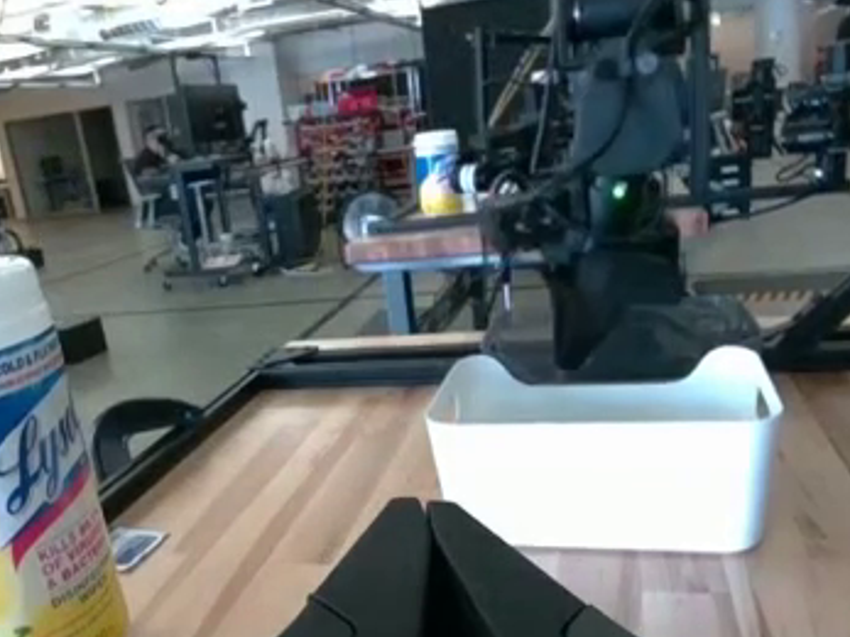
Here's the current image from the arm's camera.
Operator: Identify whether the white bin at column 584, row 464 is left or right of the gripper in the image.
Robot: Right.
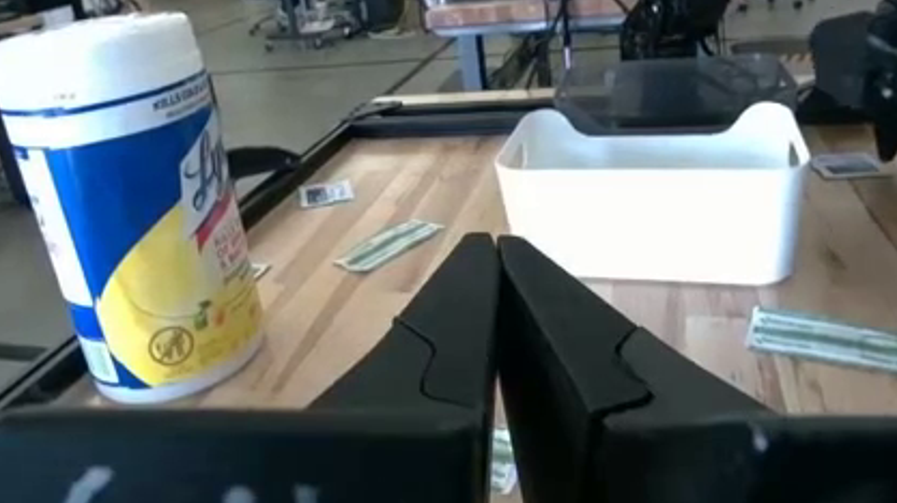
Operator: Identify whether the green-and-white strip packet at column 788, row 332 is left or right of the gripper in the image.
Robot: Right.
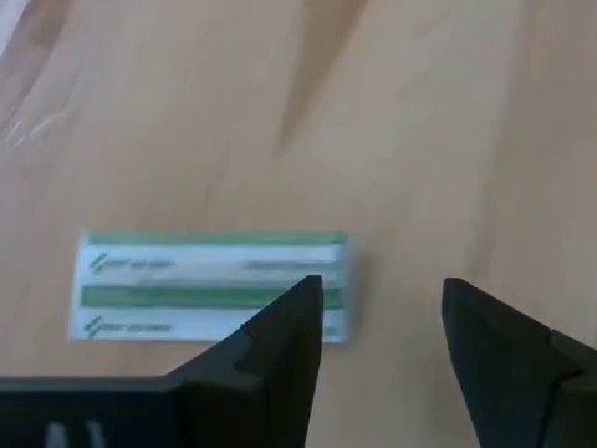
Operator: Identify whether the narrow green-white strip packet at column 174, row 286 is left or right of the gripper in the image.
Robot: Left.
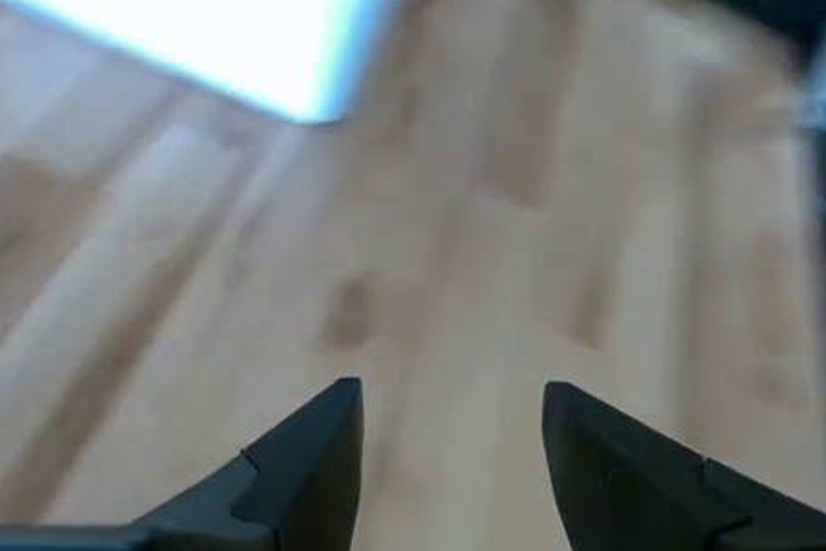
Operator: Identify whether the white bin at column 270, row 37 is left or right of the gripper in the image.
Robot: Left.
